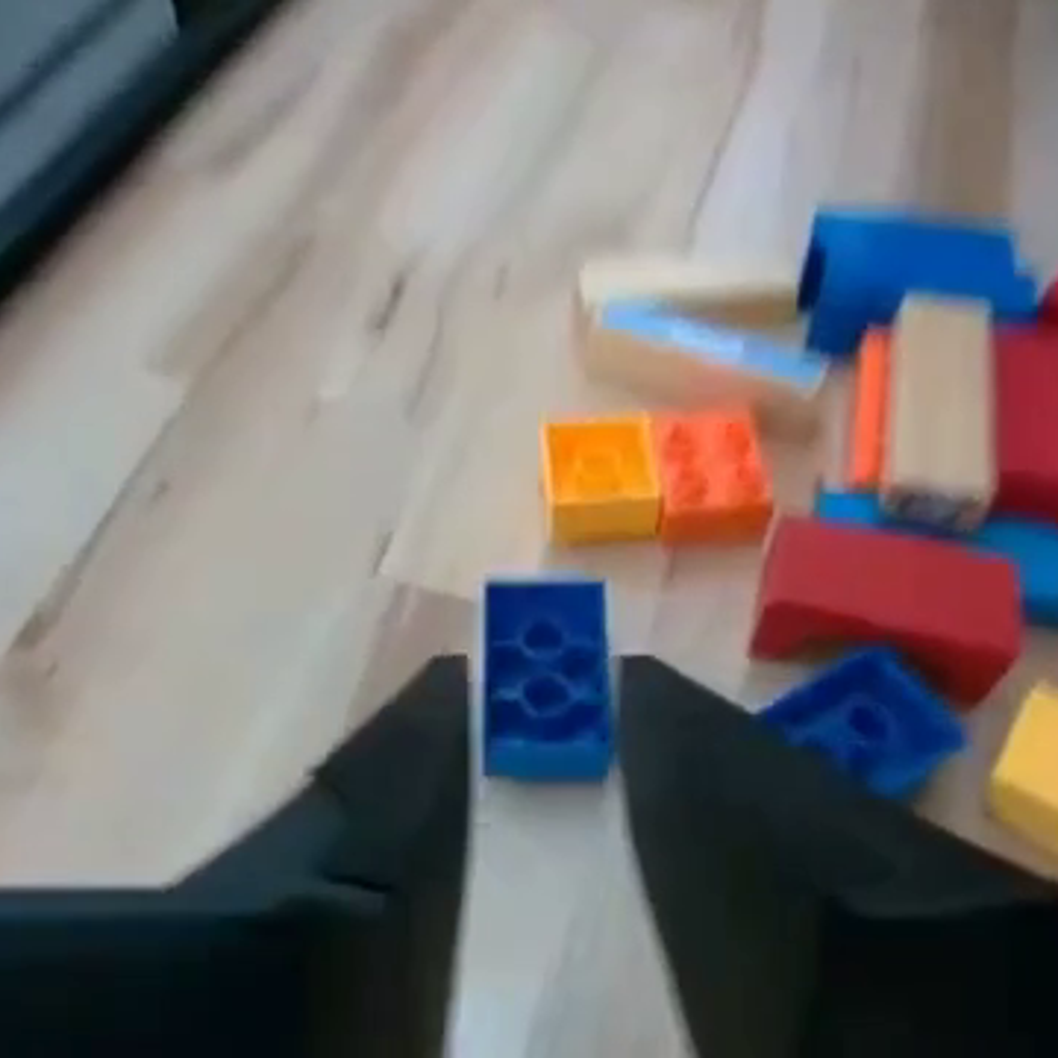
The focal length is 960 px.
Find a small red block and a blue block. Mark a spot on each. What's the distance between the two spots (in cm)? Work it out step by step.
Small red block: at (865, 586), depth ~ 24.1 cm
Blue block: at (545, 615), depth ~ 25.2 cm
Difference across the image ~ 8.1 cm
Depth difference = 25.2 - 24.1 = 1.1 cm
Straight-line distance = sqrt(difference across the image**2 + depth difference**2) = sqrt(8.1**2 + 1.1**2) = 8.2 cm
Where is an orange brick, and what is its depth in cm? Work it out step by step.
Location: (715, 480)
Edges: (708, 413), (719, 539)
Size in pixels = sqrt((719 - 708)**2 + (539 - 413)**2) = 126 px
Real size ~ 3.9 cm
Depth = focal length * real size / size in pixels = 960 * 3.9 / 126 = 29.7 cm
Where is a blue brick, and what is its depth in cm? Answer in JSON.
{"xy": [1053, 553], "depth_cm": 25.9}
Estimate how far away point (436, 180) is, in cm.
40.4
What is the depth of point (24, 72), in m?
2.208
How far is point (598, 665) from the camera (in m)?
0.245
